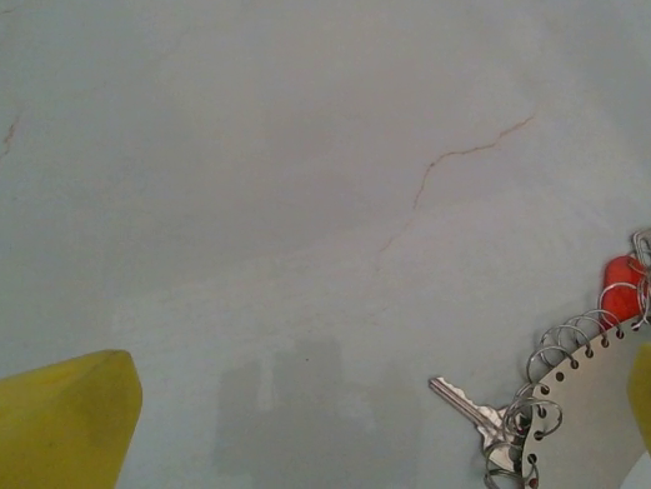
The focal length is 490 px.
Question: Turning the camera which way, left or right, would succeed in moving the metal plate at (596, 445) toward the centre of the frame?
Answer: right

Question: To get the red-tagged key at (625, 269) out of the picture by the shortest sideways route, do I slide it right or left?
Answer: right

